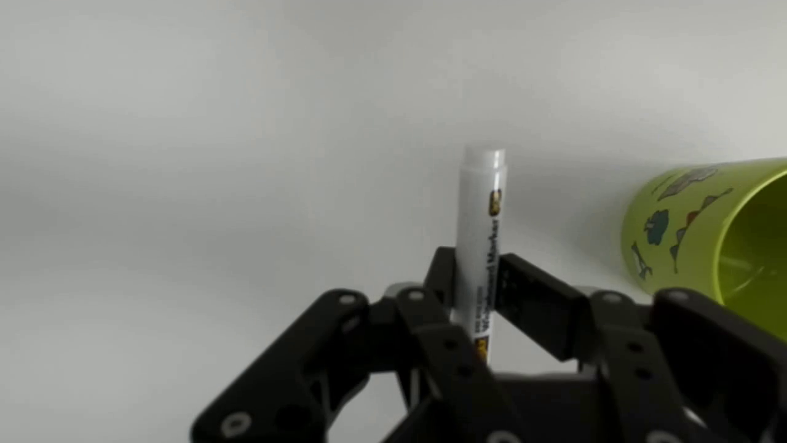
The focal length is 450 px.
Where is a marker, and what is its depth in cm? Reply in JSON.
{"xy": [482, 176], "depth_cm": 14.1}
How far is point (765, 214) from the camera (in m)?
0.244
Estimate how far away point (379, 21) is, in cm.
27.8
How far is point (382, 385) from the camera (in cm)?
12.3
